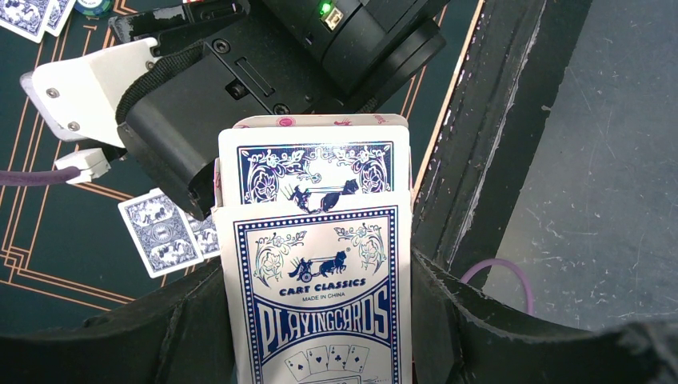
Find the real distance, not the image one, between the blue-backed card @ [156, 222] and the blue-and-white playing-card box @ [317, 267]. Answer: 31.4 cm
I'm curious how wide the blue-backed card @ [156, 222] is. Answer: 6.3 cm
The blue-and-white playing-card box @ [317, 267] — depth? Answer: 11.4 cm
